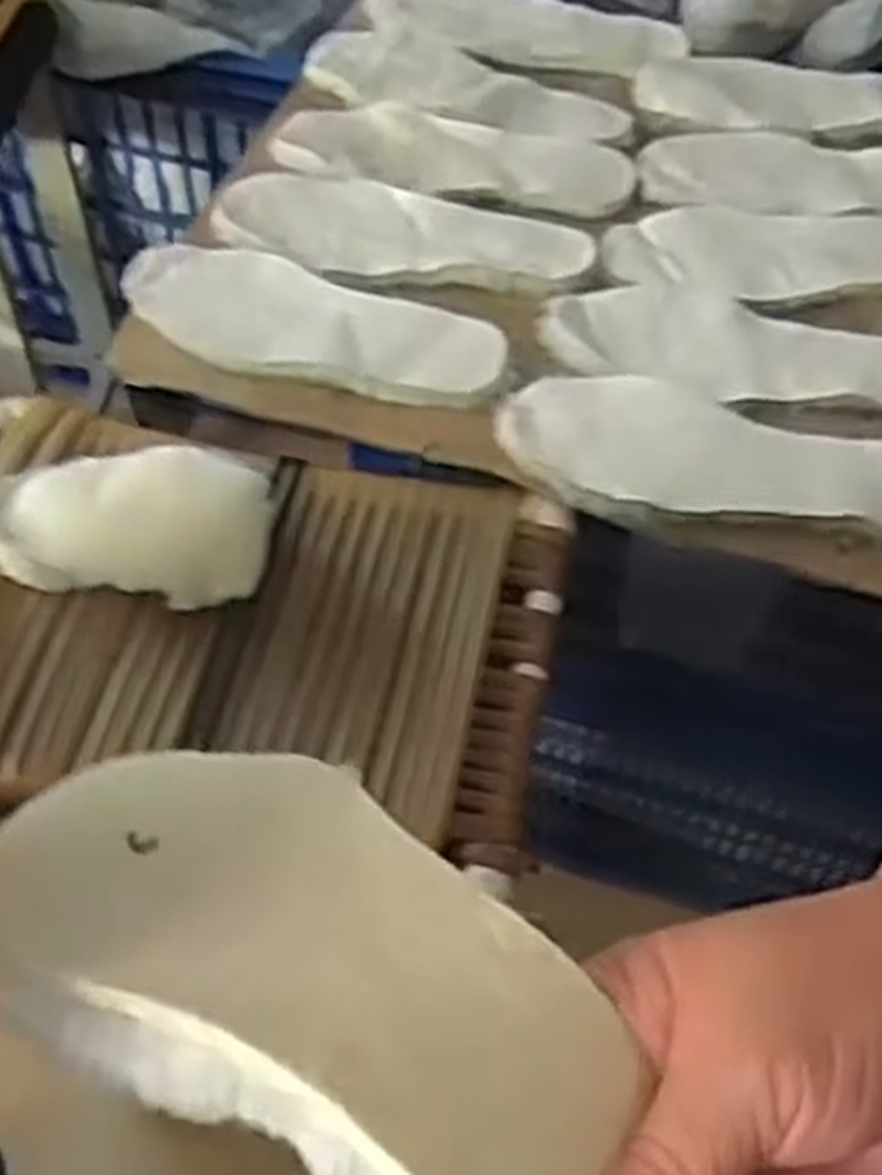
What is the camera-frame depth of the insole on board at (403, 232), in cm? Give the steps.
Edges: (212, 206), (596, 266)
True span across the view ≈ 26.5 cm
Span in pixels = √((596 − 212)² + (266 − 206)²) = 389 px
Focal length ≈ 1380 px
Distance from the camera = focal length × true span ÷ span in pixels = 1380 × 26.5 ÷ 389 = 94.0 cm
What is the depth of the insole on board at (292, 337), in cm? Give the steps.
Edges: (121, 286), (508, 364)
True span across the view ≈ 25.6 cm
Span in pixels = √((508 − 121)² + (364 − 286)²) = 395 px
Distance from the camera = focal length × true span ÷ span in pixels = 1380 × 25.6 ÷ 395 = 89.4 cm
